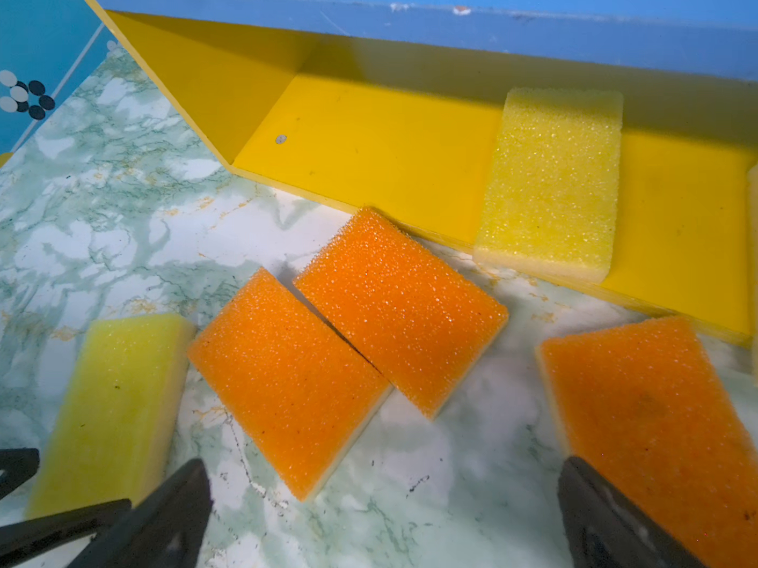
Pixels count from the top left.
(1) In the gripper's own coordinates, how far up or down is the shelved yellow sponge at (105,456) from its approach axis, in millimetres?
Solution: 97 mm down
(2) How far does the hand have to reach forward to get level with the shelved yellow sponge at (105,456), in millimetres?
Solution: 82 mm
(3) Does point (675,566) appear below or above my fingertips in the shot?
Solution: below
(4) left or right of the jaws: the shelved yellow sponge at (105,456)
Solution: left
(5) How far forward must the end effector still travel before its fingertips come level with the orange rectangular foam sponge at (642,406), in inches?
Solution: 2.3 in
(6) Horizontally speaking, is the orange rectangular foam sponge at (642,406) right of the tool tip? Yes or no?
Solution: yes
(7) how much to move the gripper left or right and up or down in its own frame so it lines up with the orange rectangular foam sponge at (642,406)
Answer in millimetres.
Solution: 121 mm to the right, 34 mm down
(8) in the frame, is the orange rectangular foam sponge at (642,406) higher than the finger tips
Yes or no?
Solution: yes
